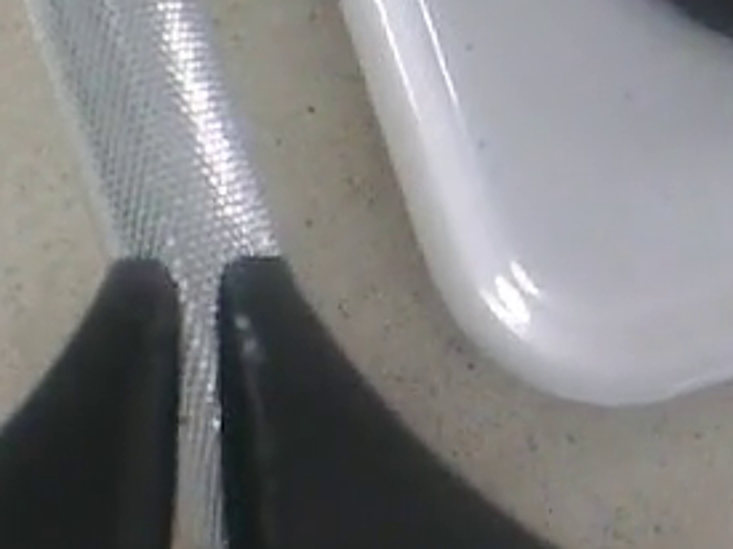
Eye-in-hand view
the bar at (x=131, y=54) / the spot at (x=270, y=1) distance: 6.9 cm
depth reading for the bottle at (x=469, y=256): bottle not visible
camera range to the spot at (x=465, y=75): 24.6 cm
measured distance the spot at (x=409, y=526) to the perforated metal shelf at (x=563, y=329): no perforated metal shelf in view
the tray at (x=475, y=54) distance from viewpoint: 24.7 cm
